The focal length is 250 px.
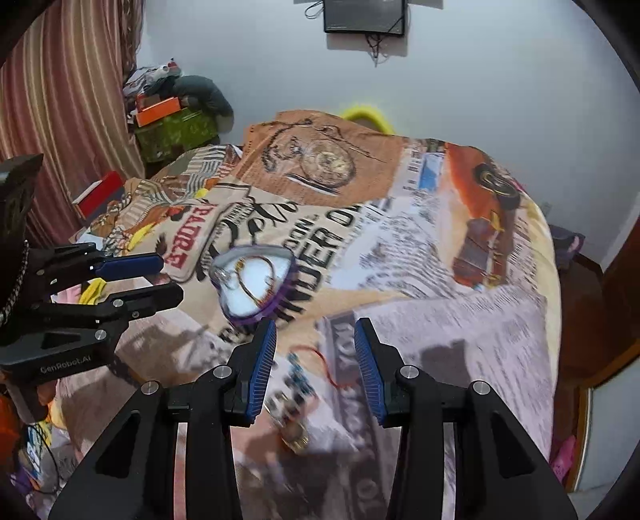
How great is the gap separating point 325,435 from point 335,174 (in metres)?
0.507

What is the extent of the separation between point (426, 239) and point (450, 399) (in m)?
0.293

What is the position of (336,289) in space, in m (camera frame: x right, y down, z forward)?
(0.027, 0.028, 0.272)

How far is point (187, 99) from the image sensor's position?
1130mm

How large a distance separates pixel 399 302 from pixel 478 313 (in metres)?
0.104

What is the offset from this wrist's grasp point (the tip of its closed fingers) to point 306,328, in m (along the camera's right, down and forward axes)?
(-0.006, 0.021, 0.089)

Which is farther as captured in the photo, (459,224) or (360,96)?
(360,96)

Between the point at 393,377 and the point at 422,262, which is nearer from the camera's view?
the point at 393,377

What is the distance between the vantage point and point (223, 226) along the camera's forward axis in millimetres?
344

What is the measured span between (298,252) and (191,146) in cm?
149.6

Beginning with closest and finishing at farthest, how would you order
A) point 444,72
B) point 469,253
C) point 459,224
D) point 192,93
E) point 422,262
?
point 422,262
point 469,253
point 459,224
point 444,72
point 192,93

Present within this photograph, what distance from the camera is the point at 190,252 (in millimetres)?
323

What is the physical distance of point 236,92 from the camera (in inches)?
50.51

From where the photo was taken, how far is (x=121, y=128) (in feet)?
3.665

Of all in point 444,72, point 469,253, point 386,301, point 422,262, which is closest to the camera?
point 386,301

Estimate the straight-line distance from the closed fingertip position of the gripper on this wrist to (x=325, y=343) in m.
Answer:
0.078

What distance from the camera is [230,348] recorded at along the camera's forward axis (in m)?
0.230

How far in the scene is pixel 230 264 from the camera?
10.92 inches

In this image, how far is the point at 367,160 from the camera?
572 mm

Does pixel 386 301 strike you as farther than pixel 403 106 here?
No

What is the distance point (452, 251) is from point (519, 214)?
0.283 metres

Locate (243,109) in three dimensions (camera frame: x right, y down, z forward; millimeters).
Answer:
(-455, -1033, 1362)

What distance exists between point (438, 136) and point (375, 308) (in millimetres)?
1265

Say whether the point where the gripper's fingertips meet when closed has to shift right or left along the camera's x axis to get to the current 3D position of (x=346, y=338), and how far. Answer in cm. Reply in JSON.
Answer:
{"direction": "right", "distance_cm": 2.8}

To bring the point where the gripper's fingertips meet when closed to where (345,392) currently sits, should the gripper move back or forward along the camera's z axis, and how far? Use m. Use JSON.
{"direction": "forward", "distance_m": 0.047}

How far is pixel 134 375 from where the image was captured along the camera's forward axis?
0.196 m

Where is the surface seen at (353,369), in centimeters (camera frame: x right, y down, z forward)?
(3.4, 8.6, 18.9)
